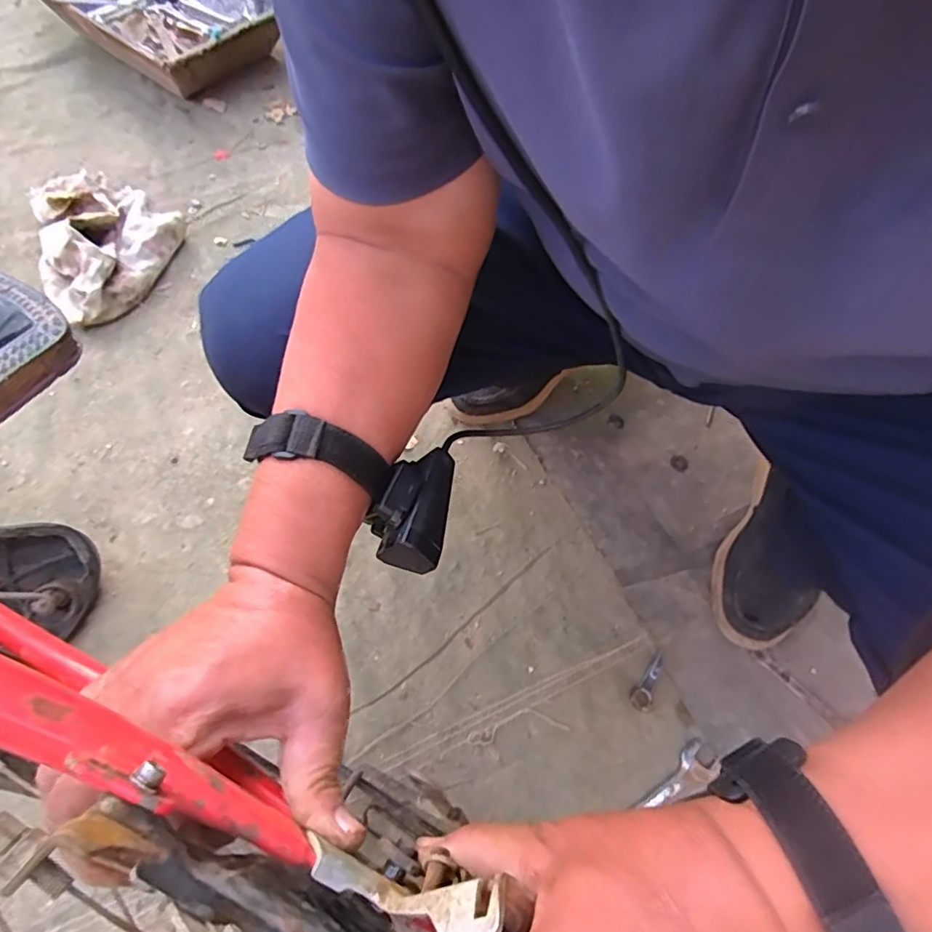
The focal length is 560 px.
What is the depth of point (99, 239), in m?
0.742
